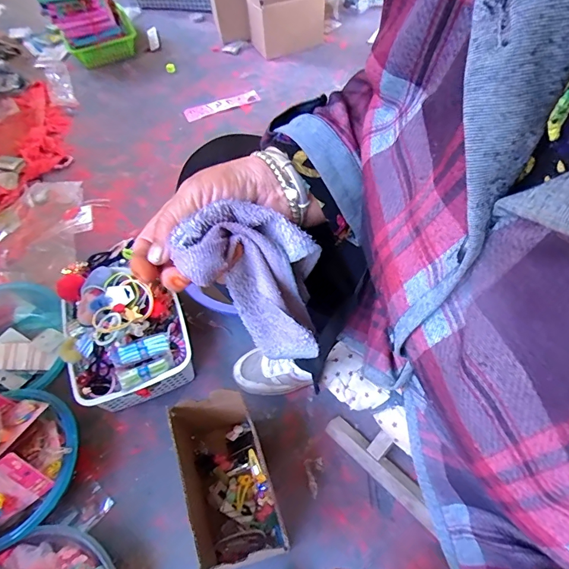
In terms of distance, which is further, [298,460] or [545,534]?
[298,460]

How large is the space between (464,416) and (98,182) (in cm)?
113.2

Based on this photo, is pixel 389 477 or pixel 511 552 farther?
pixel 389 477

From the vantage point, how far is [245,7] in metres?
1.37

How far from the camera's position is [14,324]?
821 millimetres

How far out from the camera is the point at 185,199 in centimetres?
25.9

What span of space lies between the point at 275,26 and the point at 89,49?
654mm

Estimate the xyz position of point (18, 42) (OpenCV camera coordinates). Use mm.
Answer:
(-1101, -1002, 1656)

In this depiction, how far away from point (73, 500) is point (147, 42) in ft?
5.04

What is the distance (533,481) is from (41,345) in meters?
0.83

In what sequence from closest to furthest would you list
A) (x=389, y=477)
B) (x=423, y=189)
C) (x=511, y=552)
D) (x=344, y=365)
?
(x=423, y=189), (x=511, y=552), (x=344, y=365), (x=389, y=477)

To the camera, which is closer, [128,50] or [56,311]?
[56,311]

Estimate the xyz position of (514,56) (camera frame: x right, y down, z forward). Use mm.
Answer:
(71, -70, 123)

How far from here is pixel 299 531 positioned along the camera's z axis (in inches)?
23.45

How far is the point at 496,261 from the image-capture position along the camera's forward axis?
0.15 m

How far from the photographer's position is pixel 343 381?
445mm

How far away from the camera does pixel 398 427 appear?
0.42 m

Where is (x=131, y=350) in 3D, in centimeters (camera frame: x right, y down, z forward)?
(-24.1, 10.4, 63.1)

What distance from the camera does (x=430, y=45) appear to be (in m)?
0.20

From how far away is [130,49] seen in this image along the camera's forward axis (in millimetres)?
1476

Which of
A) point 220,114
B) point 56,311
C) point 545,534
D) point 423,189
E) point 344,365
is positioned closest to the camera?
point 545,534

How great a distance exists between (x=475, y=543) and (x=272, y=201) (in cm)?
28.5

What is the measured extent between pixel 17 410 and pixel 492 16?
0.74 m
